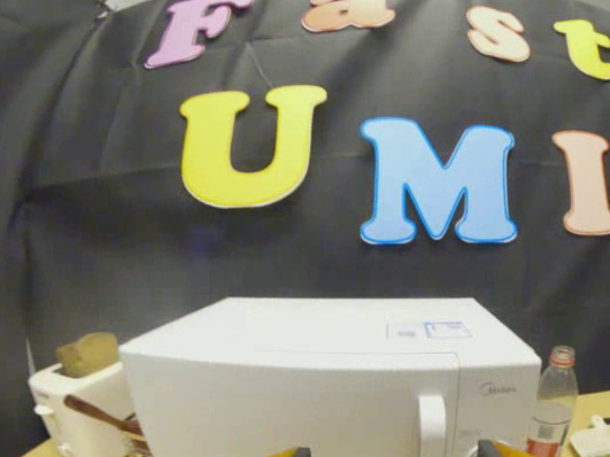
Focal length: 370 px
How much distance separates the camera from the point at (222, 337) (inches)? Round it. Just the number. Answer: 16
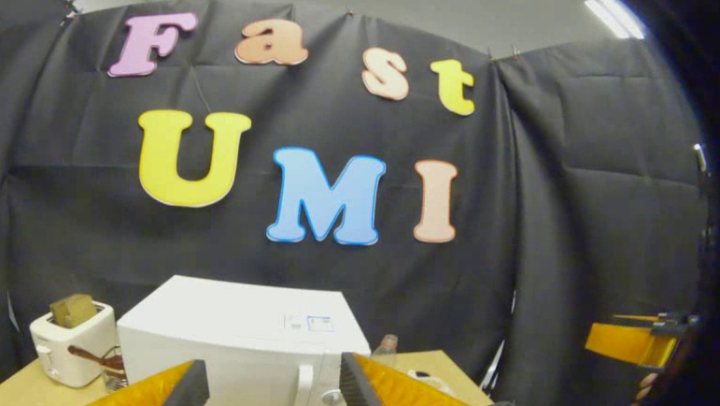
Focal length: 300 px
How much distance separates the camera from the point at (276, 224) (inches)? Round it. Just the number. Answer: 35
